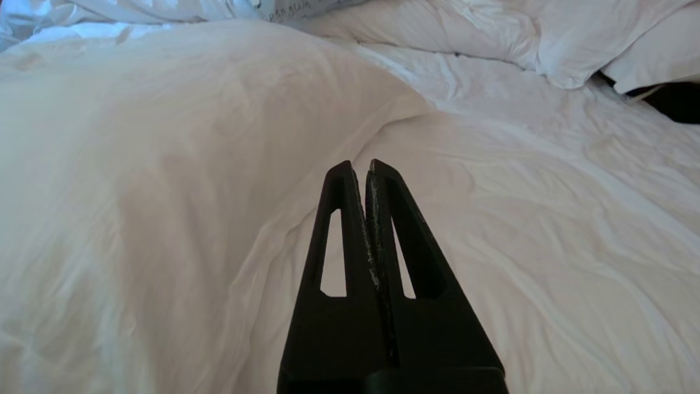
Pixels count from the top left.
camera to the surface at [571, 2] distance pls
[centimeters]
119.3 centimeters
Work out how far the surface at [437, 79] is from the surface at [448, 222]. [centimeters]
58.9 centimeters
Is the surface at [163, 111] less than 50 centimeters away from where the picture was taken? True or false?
true
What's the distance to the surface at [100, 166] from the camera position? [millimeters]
316 millimeters
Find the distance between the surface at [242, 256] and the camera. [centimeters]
39.2 centimeters
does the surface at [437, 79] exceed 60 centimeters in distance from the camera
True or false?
true
